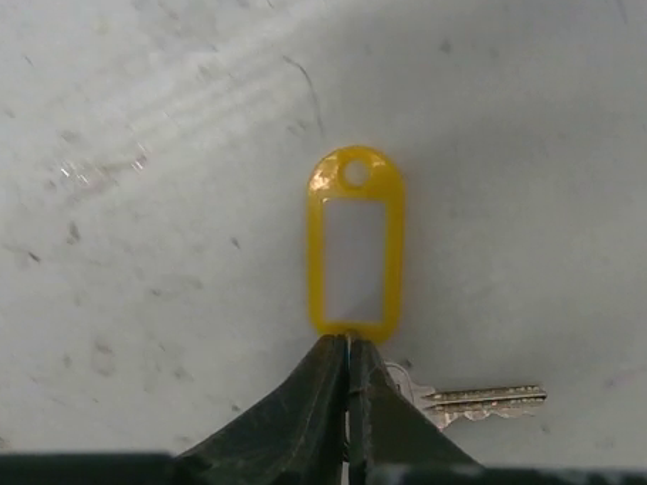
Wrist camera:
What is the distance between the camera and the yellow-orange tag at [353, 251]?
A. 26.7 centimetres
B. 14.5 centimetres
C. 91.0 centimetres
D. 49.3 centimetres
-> B
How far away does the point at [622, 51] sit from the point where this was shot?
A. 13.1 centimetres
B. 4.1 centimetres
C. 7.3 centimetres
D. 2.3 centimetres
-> A
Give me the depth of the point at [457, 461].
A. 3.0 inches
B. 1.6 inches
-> A
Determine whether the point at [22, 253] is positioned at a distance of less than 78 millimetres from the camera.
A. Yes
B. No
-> B
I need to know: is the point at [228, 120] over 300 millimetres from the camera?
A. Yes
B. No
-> B
